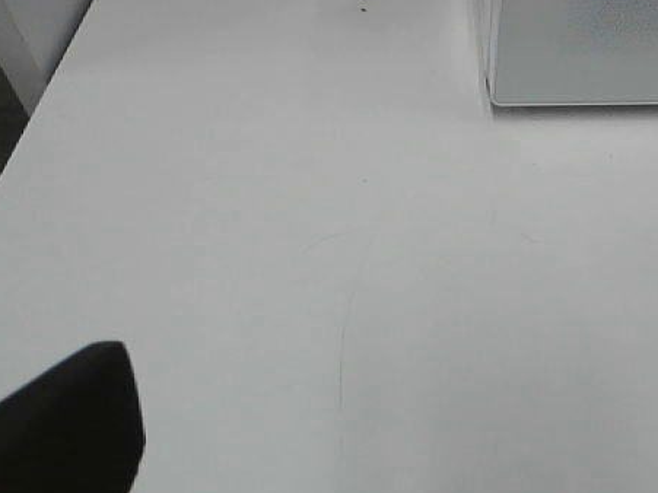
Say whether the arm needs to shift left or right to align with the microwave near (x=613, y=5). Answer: Right.
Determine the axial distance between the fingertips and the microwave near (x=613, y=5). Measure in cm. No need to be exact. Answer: 38 centimetres.
